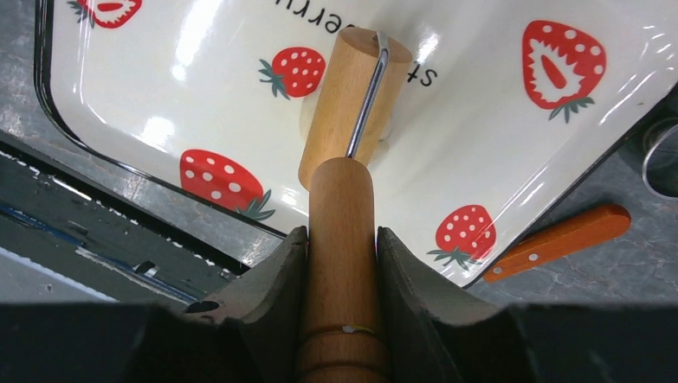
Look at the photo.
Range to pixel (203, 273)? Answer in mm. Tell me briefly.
The distance from the camera to pixel (203, 273) is 361 mm.
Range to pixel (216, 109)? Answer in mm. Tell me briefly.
The distance from the camera to pixel (216, 109) is 264 mm.
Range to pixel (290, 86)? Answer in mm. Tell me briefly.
The distance from the camera to pixel (290, 86) is 249 mm.
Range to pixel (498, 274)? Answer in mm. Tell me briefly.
The distance from the camera to pixel (498, 274) is 309 mm.
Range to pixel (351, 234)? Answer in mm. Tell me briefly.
The distance from the camera to pixel (351, 234) is 132 mm.
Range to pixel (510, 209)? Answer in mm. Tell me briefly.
The distance from the camera to pixel (510, 209) is 283 mm.
